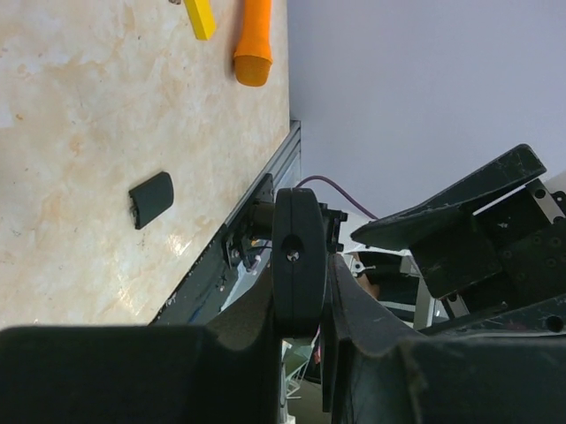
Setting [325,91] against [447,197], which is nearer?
[447,197]

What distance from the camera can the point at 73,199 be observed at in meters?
0.288

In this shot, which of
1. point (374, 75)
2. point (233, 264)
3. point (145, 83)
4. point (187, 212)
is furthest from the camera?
point (374, 75)

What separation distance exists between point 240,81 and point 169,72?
5.75 inches

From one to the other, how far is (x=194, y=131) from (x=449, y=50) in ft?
1.669

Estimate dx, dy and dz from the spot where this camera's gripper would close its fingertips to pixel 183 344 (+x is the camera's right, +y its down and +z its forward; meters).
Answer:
(-0.020, -0.006, -0.110)

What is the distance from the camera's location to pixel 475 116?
0.721 metres

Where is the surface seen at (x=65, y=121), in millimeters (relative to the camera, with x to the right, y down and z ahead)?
(-149, -62, 271)

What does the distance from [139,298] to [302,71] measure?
573 millimetres

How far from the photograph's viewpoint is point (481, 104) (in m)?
0.706

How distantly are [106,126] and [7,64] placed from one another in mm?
85

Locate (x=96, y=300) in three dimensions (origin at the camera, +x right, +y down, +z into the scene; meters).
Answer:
(-0.155, 0.074, 0.327)

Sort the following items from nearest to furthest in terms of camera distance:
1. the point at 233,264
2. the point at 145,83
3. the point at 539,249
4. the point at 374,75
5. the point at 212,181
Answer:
the point at 539,249 → the point at 145,83 → the point at 212,181 → the point at 233,264 → the point at 374,75

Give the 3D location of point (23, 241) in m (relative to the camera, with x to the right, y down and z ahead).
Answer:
(-0.166, 0.019, 0.254)

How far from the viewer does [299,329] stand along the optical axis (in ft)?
0.313

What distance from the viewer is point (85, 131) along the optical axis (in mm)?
287

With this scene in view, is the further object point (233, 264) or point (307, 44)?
point (307, 44)

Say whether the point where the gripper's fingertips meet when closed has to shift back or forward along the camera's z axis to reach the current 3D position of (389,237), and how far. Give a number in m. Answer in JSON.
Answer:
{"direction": "forward", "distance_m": 0.076}

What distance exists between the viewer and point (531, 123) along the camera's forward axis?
694 mm

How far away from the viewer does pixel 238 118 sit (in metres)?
0.544

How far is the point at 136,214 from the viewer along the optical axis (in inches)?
13.99

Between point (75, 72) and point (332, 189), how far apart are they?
699 mm

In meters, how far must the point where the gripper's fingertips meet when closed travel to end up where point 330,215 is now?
0.414

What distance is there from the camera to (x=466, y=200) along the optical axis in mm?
215

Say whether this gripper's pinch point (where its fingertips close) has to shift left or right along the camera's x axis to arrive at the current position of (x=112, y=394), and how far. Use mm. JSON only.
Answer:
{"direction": "left", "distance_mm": 23}

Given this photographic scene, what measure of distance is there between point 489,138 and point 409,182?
186mm

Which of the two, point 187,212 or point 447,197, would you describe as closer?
point 447,197
